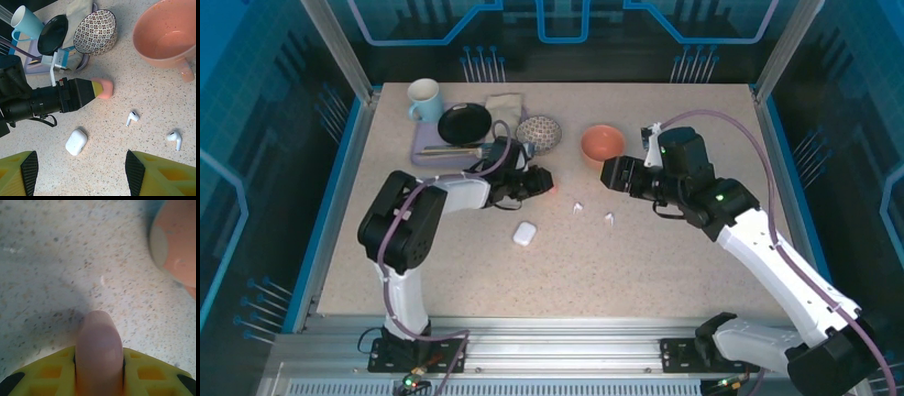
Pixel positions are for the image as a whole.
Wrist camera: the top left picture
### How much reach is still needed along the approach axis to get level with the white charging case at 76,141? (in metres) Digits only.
0.228

